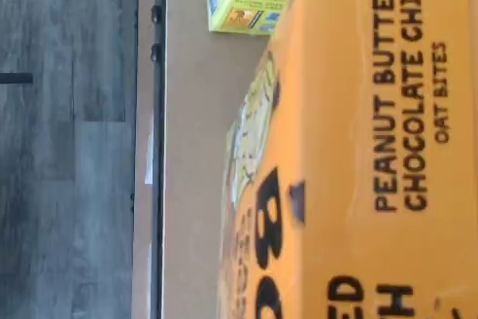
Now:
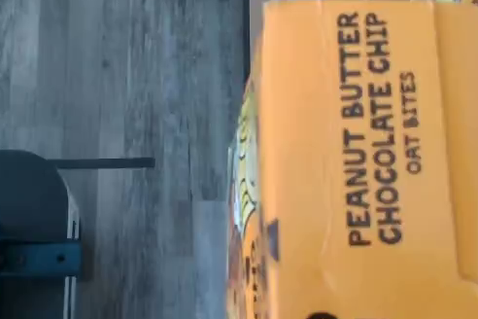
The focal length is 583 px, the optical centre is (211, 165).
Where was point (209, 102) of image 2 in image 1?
[96, 14]
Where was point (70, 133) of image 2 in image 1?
out of view
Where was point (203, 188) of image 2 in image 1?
[87, 108]
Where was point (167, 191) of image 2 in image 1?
[46, 110]
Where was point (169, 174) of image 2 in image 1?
[49, 92]
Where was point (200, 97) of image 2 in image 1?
[87, 8]
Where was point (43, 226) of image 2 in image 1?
out of view
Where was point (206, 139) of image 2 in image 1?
[92, 55]
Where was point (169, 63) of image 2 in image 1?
out of view
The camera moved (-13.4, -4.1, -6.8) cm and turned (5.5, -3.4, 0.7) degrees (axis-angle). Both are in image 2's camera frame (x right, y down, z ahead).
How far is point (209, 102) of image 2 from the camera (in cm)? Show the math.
Match in image 1: (96, 14)
Lens distortion: small
Corrected for the turn = (96, 14) rotated by (-5.5, 3.4, -0.7) degrees = (132, 75)
Parallax in x = 132 - 209 = -77 px
Pixels from centre = 132 - 211 = -79 px
Depth = (focal length * move right - pixels from centre * move ahead) / parallax = (583 * (-13.4) - (-79) * (-6.8)) / (-77) = (-7812.2 - 537.2) / (-77) = -8349.4 / (-77) = 108.4 cm
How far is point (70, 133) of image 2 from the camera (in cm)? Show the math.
Match in image 1: out of view, so can't triangulate
Depth ≈ 106.9 cm
